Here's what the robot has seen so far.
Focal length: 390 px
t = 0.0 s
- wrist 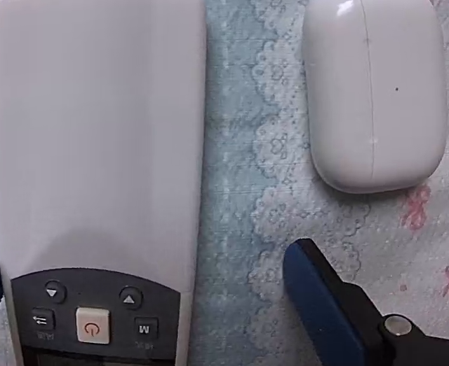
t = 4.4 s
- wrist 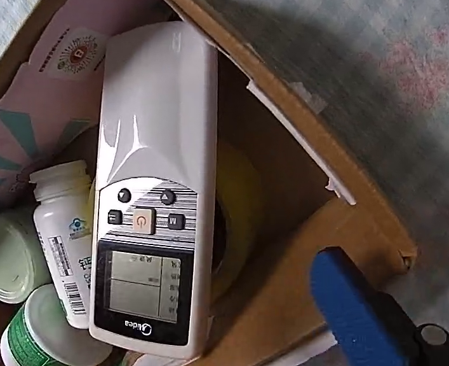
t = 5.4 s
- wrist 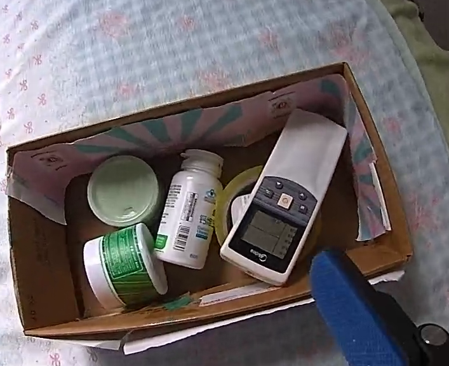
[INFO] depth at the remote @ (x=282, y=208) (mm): 312
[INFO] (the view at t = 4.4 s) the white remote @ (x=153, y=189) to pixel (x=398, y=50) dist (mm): 150
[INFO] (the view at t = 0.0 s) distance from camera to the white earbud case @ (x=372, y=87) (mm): 95
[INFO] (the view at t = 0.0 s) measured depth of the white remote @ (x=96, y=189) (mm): 93
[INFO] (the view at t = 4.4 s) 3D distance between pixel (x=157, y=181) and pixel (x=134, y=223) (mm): 22
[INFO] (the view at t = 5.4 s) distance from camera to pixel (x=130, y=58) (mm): 435
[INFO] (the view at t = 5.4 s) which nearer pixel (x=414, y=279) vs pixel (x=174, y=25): pixel (x=414, y=279)
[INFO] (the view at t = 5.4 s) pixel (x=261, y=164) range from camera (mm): 392
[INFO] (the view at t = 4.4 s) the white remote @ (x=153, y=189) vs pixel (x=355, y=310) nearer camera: pixel (x=355, y=310)
